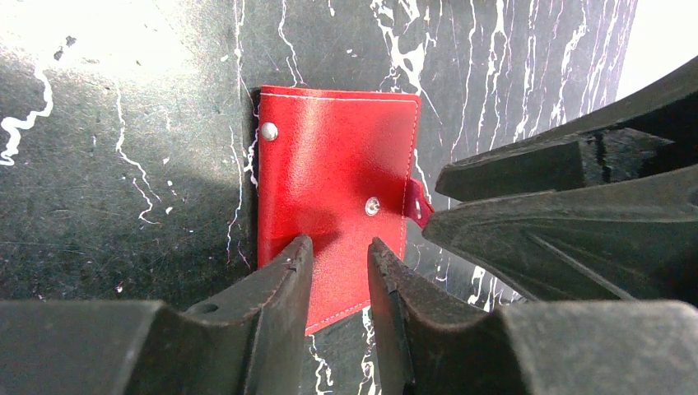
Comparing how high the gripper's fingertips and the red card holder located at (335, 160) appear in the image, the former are lower.
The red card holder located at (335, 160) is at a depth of 149 millimeters.
